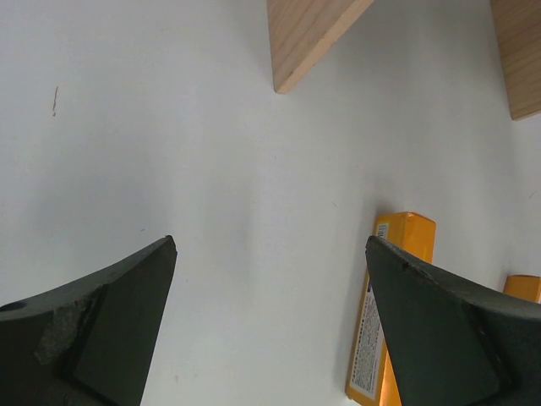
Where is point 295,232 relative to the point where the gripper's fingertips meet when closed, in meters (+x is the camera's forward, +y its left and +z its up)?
(0.179, -0.024, -0.009)

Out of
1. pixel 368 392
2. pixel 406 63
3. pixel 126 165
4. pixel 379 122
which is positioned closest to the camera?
pixel 126 165

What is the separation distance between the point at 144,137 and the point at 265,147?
11.3 cm

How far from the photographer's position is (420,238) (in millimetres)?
327

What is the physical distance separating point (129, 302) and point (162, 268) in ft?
0.101

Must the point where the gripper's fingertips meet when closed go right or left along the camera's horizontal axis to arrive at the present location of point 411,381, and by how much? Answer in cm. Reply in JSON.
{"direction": "right", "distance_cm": 4.5}

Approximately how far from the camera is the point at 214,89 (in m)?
0.316

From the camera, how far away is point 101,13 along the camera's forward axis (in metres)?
0.286

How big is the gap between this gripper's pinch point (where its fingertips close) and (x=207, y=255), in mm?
156

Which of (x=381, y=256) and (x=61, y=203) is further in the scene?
(x=61, y=203)

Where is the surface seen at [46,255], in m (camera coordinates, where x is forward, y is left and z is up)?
(0.246, 0.171, -0.037)

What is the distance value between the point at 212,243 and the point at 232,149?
0.298 ft

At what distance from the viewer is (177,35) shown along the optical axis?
310 mm

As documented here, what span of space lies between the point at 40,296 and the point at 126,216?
0.197 metres

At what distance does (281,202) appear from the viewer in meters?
0.327

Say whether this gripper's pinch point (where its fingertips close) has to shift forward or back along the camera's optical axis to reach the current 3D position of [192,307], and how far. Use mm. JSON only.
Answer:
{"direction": "forward", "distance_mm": 132}

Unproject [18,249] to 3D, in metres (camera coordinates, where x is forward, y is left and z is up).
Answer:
(0.240, 0.187, -0.033)

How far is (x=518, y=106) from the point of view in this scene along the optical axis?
482mm

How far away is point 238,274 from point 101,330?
21.6 centimetres

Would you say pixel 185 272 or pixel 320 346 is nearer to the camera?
pixel 185 272

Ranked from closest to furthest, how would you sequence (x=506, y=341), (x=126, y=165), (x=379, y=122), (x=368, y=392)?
1. (x=506, y=341)
2. (x=126, y=165)
3. (x=368, y=392)
4. (x=379, y=122)

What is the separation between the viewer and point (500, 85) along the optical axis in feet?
1.617

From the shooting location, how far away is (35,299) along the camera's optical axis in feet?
0.274

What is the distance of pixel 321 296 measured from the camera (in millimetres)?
330

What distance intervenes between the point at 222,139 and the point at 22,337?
0.267 meters

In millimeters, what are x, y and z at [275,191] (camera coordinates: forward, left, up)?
(326, -2, 14)

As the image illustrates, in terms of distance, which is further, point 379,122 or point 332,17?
point 379,122
